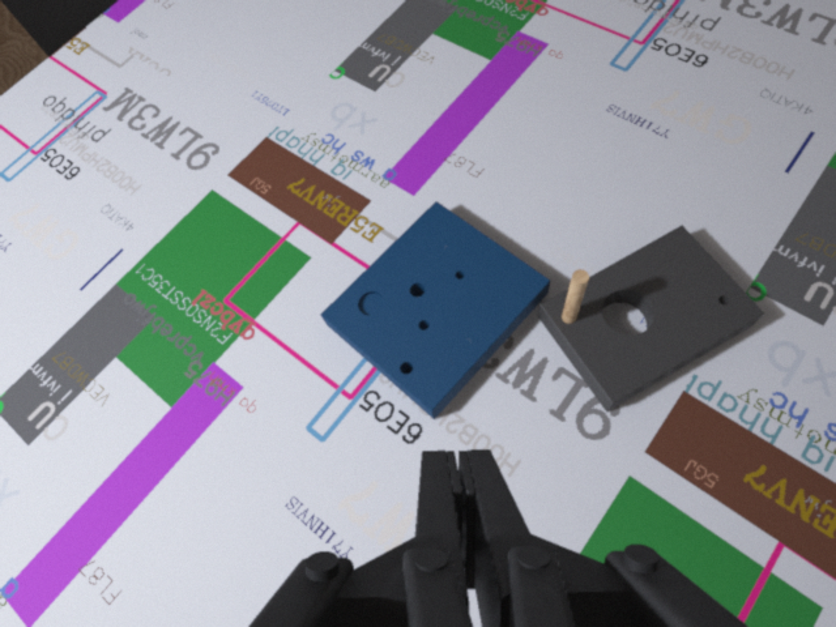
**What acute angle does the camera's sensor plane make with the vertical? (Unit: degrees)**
Roughly 65°.

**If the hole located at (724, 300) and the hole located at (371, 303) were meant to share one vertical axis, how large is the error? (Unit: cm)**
Roughly 21 cm.

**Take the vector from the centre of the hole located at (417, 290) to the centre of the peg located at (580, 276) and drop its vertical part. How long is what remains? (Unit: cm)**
Roughly 9 cm.

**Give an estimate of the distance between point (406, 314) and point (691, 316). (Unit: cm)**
Roughly 16 cm.

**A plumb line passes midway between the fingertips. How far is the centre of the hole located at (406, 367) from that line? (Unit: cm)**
Roughly 10 cm.

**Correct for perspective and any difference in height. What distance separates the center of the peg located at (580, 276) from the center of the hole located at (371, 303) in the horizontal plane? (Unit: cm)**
Roughly 12 cm.

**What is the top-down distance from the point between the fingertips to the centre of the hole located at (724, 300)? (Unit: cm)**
Roughly 19 cm.

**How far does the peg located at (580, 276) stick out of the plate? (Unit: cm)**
Roughly 5 cm.

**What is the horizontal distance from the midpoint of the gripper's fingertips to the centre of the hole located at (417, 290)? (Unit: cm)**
Roughly 15 cm.

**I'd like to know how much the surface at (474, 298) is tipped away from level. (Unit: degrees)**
Roughly 0°.

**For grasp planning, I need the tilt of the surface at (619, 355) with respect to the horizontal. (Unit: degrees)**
Roughly 0°.

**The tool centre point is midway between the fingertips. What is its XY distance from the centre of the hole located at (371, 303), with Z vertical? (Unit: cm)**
Roughly 15 cm.

